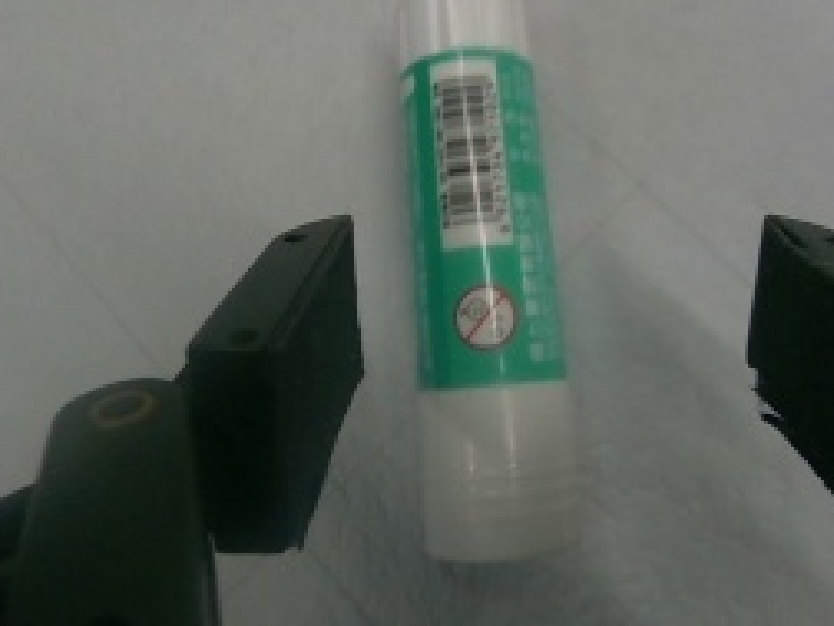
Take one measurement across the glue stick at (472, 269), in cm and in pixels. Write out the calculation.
Actual span ≈ 2.2 cm
Opposite edges: (417, 272), (553, 266)
Span in the image = √((553 − 417)² + (272 − 266)²) = 136 px
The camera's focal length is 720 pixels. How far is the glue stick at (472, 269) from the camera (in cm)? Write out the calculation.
Distance = focal length × actual span ÷ span in the image = 720 × 2.2 ÷ 136 = 11.6 cm
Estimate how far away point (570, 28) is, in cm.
14.7
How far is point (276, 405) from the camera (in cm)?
6.9
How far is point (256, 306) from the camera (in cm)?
7.6
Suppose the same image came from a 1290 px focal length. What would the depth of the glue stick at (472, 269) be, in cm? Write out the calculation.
Distance = focal length × actual span ÷ span in the image = 1290 × 2.2 ÷ 136 = 20.9 cm
